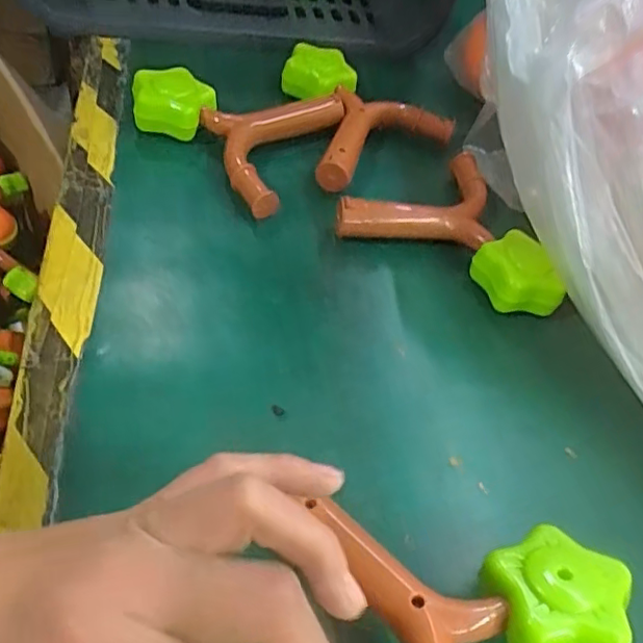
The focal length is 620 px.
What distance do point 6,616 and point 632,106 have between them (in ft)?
1.319

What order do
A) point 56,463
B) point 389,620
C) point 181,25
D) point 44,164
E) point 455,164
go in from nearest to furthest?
point 389,620, point 56,463, point 455,164, point 181,25, point 44,164

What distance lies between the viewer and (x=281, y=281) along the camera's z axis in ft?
1.477

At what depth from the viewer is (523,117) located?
42.1 centimetres

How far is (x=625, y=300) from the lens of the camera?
1.242 feet

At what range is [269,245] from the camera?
478mm

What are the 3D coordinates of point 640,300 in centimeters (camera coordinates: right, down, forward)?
(19.2, -1.3, 37.3)

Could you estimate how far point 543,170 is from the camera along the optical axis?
0.418 metres

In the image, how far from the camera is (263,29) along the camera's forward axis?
67.1cm

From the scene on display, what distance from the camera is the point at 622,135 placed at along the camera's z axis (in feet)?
1.247

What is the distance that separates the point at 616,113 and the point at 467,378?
0.193m

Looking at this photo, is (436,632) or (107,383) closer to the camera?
(436,632)

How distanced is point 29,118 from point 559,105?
1060 millimetres

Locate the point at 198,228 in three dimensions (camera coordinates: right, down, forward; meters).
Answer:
(-0.097, -0.073, 0.487)

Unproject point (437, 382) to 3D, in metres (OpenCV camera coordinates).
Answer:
(0.080, 0.042, 0.430)

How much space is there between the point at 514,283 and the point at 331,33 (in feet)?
1.285

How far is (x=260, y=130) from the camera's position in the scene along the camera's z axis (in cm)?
52.7

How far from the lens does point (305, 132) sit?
1.801ft

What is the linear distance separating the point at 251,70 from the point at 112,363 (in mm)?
455

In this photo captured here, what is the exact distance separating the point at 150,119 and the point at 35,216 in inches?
31.59

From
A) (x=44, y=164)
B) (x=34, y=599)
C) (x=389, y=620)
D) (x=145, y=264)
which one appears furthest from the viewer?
(x=44, y=164)

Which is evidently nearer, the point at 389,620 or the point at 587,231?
the point at 389,620
